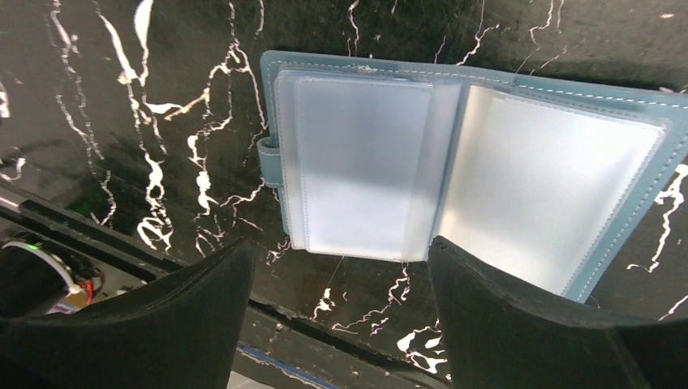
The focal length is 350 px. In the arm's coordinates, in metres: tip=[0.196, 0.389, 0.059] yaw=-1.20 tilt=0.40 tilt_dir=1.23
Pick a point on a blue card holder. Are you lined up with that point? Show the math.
Blue card holder: at (514, 164)
Spot straight below the gripper: (355, 209)
Offset right in the picture ≈ 0.063 m
Offset up in the picture ≈ 0.035 m
Picture right, in the arm's axes = (cos(yaw), sin(yaw)) = (cos(-1.20), sin(-1.20)) = (0.362, -0.932)
Picture up, in the arm's axes = (-sin(yaw), cos(yaw)) = (0.932, 0.362)
Move = offset right * picture right + offset up * picture up = 0.063 * (0.362, -0.932) + 0.035 * (0.932, 0.362) = (0.055, -0.046) m
Goal = tip + move = (0.196, 0.389) + (0.055, -0.046) = (0.251, 0.343) m
Distance to move = sqrt(0.055^2 + (-0.046)^2) = 0.072 m
Lined up (within 0.02 m)? 0.072 >= 0.02, so no
